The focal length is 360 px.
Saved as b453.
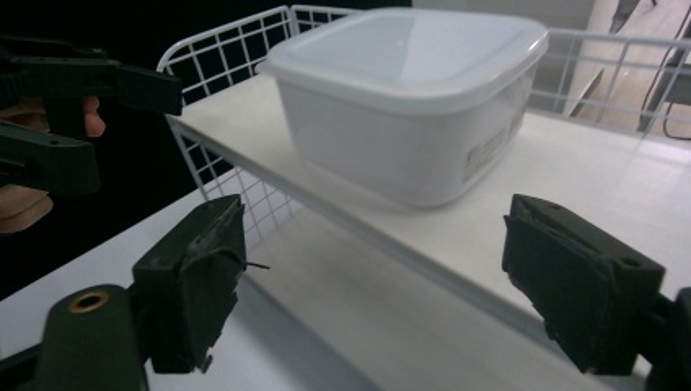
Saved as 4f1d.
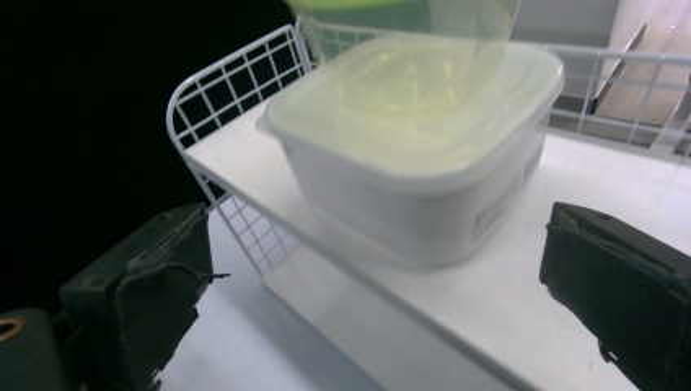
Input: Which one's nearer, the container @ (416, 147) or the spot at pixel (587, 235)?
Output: spot at pixel (587, 235)
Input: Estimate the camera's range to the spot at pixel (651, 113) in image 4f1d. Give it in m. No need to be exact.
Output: 1.42
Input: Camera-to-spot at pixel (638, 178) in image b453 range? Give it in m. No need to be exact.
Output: 0.18
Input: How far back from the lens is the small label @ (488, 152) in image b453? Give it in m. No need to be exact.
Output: 0.17
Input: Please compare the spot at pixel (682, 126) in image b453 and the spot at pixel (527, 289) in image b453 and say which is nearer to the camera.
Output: spot at pixel (527, 289) in image b453
